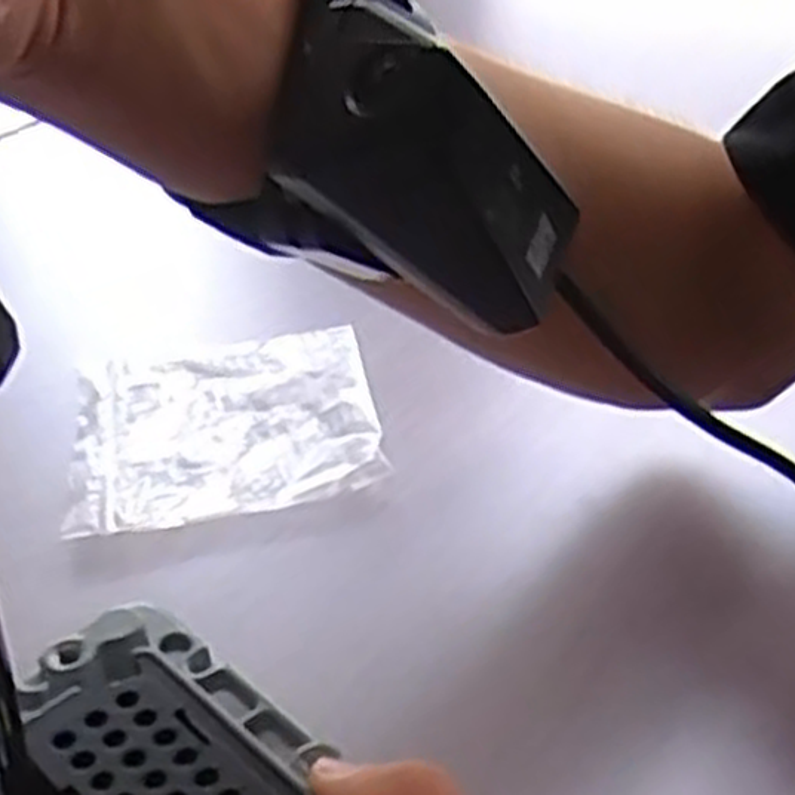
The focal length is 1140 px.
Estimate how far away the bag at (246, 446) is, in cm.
40.2
